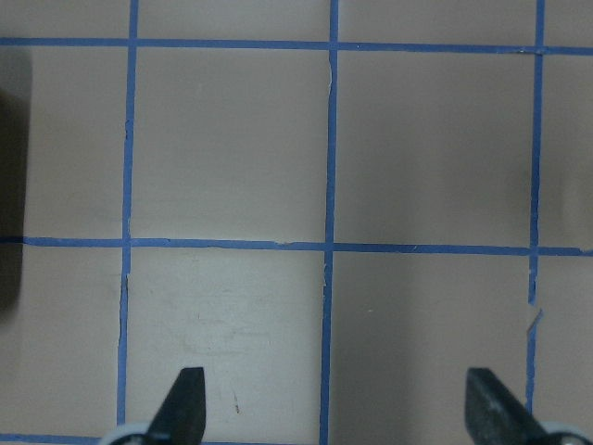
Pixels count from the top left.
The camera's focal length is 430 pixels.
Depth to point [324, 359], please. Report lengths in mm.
503mm

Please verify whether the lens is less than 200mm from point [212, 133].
No

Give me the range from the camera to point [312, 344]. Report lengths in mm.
503mm

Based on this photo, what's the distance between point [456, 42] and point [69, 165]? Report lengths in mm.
480mm

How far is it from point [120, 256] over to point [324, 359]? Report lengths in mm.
269mm

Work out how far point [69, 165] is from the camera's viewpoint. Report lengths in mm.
506mm

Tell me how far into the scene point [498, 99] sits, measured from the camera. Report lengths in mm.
503mm

